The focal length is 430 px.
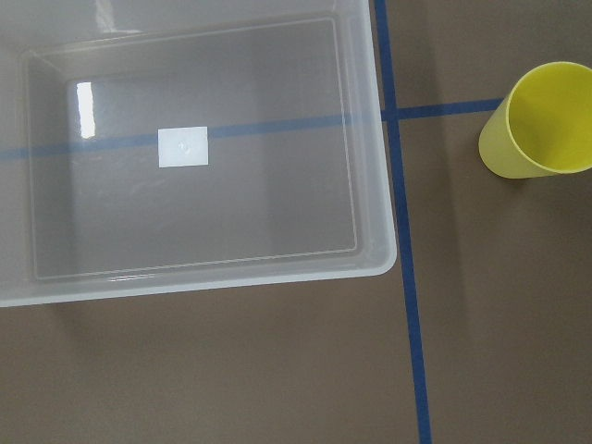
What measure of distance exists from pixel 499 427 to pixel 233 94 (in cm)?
36.4

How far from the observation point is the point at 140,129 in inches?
15.35

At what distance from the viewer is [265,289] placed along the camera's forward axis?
0.373 meters

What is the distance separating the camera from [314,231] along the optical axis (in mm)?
374

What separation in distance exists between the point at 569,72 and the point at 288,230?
0.795 feet

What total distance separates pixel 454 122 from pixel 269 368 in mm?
266

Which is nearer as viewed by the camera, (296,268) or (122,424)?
(296,268)

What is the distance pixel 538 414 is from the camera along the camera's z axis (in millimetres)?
352

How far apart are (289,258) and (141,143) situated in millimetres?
169

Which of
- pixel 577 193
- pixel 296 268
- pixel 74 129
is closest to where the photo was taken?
pixel 296 268

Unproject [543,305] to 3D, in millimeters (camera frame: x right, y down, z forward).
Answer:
(206, 68, 358)

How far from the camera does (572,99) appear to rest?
327 millimetres

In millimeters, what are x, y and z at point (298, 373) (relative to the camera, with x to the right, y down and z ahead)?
(2, 127, 366)

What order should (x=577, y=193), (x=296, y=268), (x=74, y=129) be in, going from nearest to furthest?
(x=296, y=268), (x=577, y=193), (x=74, y=129)

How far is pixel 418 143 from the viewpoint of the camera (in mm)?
375

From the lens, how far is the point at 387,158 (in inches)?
14.79

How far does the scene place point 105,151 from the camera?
390mm

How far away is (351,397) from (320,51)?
0.302m

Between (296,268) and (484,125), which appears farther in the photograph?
(484,125)

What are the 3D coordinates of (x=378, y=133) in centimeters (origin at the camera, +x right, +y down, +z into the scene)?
(5.3, -5.8, 27.6)

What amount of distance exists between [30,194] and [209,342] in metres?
0.213

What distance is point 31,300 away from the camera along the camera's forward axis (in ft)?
0.934

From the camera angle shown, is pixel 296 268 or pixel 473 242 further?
pixel 473 242
